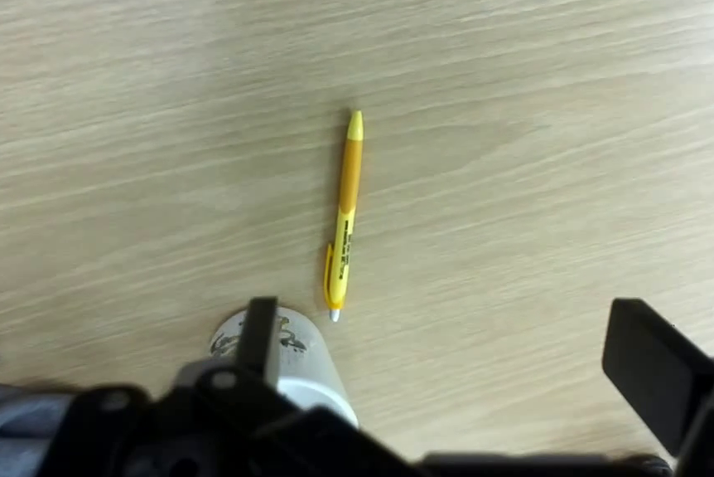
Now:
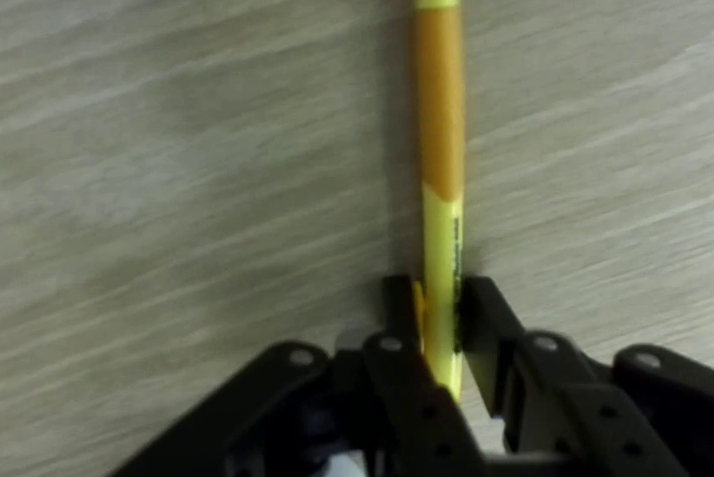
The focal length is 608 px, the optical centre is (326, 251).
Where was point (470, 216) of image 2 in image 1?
[378, 221]
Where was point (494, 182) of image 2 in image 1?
[390, 207]
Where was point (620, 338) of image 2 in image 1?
[441, 280]
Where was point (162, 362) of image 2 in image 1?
[236, 272]
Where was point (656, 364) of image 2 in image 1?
on the gripper
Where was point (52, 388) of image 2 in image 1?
[184, 280]
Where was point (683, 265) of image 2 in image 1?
[469, 249]
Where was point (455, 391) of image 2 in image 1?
[366, 297]
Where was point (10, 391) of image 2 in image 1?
[164, 280]
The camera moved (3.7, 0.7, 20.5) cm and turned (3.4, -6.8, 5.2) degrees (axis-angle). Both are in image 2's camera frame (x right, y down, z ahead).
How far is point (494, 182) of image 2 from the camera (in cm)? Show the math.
In image 1: (390, 207)
Lens distortion: small
Without the rotation = (390, 207) rotated by (-3.4, 6.8, -5.2) degrees = (461, 234)
Parallax in y = 234 − 182 = 52 px
Pixels from centre = 234 − 251 = -17 px
Depth = (focal length × move down − pixels from centre × move ahead) ÷ parallax = (608 × 0.7 − (-17) × 20.5) ÷ 52 = (425.6 − (-348.5)) ÷ 52 = 774.1 ÷ 52 = 14.9 cm
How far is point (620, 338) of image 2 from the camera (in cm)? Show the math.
In image 1: (441, 280)
Lens distortion: small
Without the rotation = (441, 280) rotated by (-3.4, 6.8, -5.2) degrees = (522, 303)
Parallax in x = 522 − 620 = -98 px
Pixels from centre = 522 − 326 = 196 px
Depth = (focal length × move right − pixels from centre × move ahead) ÷ parallax = (608 × 3.7 − 196 × 20.5) ÷ (-98) = (2249.6 − 4018) ÷ (-98) = -1768.4 ÷ (-98) = 18.0 cm
